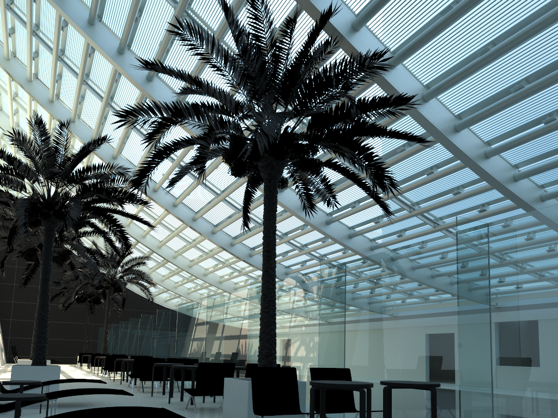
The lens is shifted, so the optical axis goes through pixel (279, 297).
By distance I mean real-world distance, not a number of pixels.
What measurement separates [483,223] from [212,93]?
4690 mm

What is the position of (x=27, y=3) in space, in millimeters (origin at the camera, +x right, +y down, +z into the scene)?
(-7099, -8303, 13411)

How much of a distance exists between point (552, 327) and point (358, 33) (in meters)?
6.59

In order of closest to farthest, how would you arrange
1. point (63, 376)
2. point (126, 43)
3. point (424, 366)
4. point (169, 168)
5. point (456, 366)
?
point (456, 366)
point (424, 366)
point (126, 43)
point (169, 168)
point (63, 376)

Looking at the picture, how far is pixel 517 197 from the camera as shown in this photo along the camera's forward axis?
10426mm

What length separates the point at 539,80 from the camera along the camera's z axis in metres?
8.04

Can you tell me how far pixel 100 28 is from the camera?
496 inches

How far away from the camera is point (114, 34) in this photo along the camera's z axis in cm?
1285

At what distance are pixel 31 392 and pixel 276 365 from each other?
20.8 feet

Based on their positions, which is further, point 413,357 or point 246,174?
point 246,174

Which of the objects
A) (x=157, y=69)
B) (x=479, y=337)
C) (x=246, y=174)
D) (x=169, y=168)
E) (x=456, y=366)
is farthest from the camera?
(x=169, y=168)

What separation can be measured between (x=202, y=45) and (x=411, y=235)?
9170mm

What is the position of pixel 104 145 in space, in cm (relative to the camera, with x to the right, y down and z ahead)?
(-671, -585, 1831)

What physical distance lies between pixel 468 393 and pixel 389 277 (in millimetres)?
2338

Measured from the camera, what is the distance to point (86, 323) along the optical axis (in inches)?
1257

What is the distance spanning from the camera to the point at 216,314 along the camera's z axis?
42.4ft

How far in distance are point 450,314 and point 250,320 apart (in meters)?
5.12

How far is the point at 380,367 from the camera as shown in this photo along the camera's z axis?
23.1 ft

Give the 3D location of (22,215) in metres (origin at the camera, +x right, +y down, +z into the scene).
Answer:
(-5.50, -1.76, 10.17)

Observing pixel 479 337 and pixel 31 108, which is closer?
pixel 479 337

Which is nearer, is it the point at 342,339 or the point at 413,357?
the point at 413,357

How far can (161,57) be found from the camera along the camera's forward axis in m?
12.0

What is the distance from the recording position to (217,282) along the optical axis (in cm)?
2639
